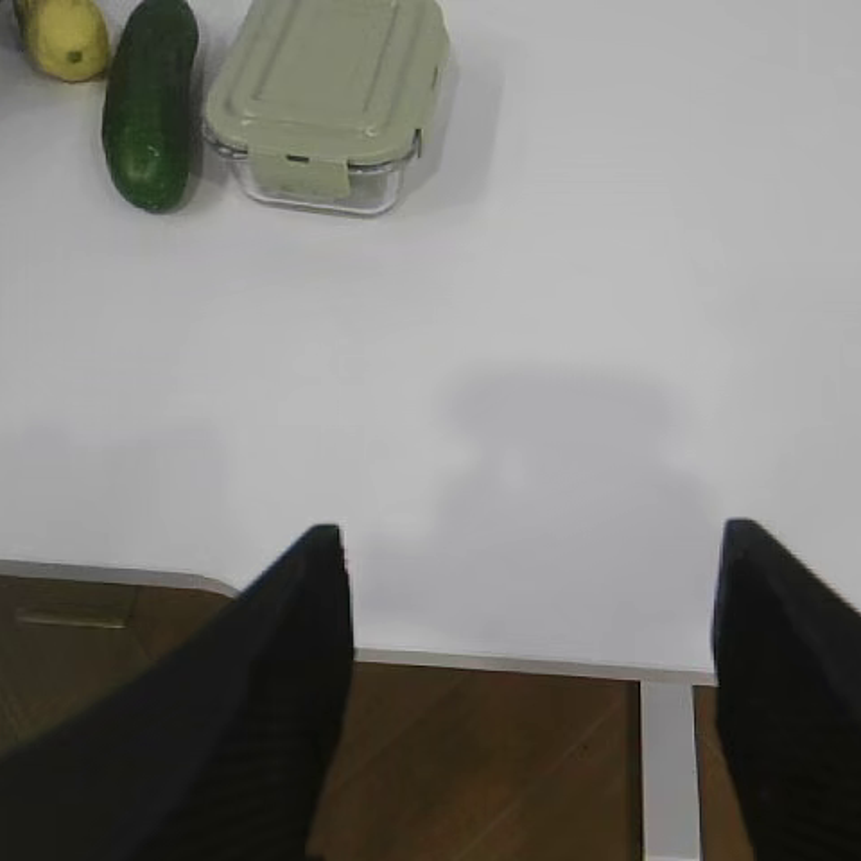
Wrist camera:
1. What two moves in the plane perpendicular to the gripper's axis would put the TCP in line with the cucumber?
178mm to the left and 14mm up.
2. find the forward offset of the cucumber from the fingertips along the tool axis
349mm along the approach axis.
